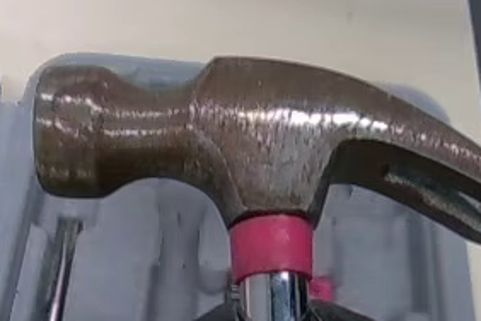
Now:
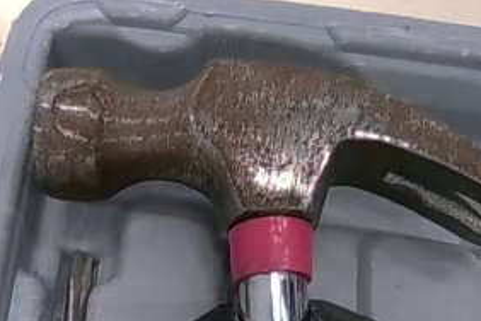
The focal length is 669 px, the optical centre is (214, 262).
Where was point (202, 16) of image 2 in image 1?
[149, 72]
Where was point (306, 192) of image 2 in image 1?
moved
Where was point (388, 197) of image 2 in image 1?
on the gripper
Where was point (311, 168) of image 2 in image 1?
moved
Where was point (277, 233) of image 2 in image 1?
moved
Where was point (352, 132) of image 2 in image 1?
moved
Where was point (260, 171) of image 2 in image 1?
moved
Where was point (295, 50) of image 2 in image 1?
hidden
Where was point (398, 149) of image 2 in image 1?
on the gripper
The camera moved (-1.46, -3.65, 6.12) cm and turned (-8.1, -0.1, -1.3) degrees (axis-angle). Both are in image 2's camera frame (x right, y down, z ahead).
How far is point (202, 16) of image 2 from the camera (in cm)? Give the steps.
Match in image 1: (149, 72)
Lens distortion: small
Corrected for the turn = (149, 72) rotated by (8.1, 0.1, 1.3) degrees = (152, -37)
Parallax in y = -37 − 16 = -53 px
Pixels from centre = -37 − 262 = -299 px
Depth = (focal length × move down − pixels from centre × move ahead) / parallax = (669 × (-3.65) − (-299) × 6.12) / (-53) = (-2441.85 − (-1829.88)) / (-53) = -611.97 / (-53) = 11.5 cm
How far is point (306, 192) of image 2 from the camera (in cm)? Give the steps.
Match in image 1: it moved, so can't triangulate
Estimated depth ≈ 9.8 cm
